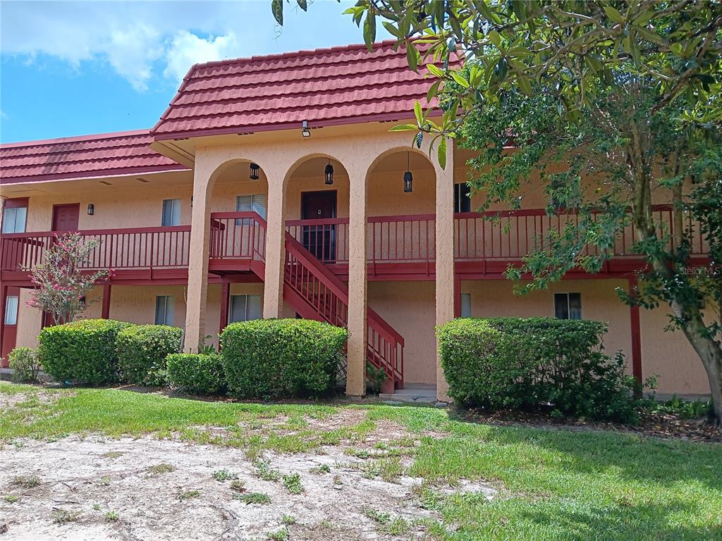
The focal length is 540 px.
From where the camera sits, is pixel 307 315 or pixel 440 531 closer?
pixel 440 531

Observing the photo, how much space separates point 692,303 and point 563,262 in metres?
1.95

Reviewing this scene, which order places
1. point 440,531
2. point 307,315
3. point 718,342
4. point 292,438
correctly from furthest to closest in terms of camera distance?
point 307,315 > point 718,342 > point 292,438 > point 440,531

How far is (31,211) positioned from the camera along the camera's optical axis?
651 inches

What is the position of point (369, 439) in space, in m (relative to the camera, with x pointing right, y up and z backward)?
(0.10, -2.08, -6.67)

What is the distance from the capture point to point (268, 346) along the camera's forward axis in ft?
30.9

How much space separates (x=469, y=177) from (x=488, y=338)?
518cm

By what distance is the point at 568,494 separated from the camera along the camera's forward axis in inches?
186

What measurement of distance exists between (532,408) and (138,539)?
21.0ft

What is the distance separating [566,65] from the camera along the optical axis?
441cm

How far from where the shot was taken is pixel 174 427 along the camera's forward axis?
7055 millimetres

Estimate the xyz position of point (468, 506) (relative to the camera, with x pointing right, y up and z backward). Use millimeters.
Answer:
(852, -1869, -4316)

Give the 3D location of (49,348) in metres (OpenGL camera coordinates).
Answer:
(-6.39, -1.60, -11.16)

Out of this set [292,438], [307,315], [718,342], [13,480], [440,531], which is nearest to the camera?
[440,531]

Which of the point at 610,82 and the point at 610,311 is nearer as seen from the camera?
the point at 610,82

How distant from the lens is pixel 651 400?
8727 mm

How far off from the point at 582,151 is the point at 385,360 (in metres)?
5.50

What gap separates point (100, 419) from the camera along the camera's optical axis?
24.4 feet

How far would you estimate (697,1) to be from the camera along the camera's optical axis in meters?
3.87

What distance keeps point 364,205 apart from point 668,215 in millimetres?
6329

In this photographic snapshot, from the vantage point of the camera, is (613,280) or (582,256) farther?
(613,280)

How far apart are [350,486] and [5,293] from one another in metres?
13.9

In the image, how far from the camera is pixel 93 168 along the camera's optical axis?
14.5 meters
